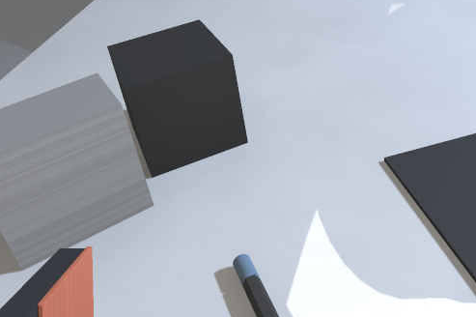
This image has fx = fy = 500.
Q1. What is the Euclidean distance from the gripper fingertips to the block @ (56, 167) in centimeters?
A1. 12.7cm.

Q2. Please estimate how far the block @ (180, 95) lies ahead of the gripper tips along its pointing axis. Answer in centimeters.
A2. 12.6cm.

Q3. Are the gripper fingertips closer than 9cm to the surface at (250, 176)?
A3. Nope.

